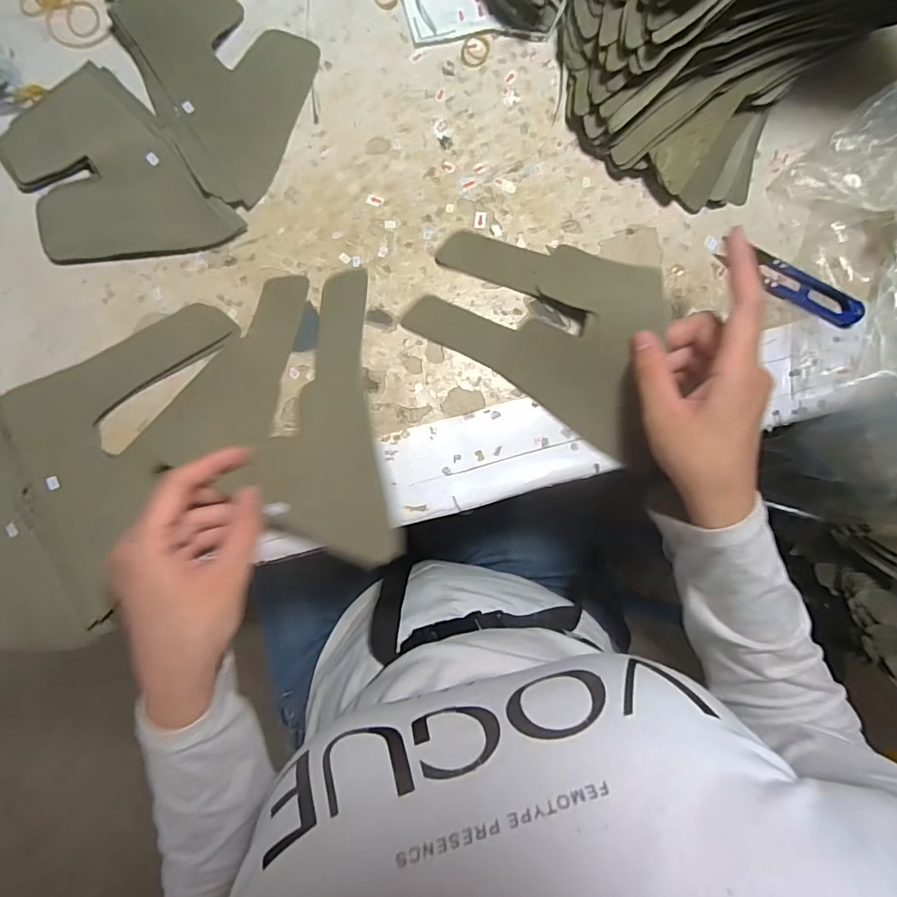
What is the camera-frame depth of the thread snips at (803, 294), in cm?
34.5
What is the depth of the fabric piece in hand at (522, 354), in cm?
33.3
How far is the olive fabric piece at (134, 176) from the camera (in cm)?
33.0
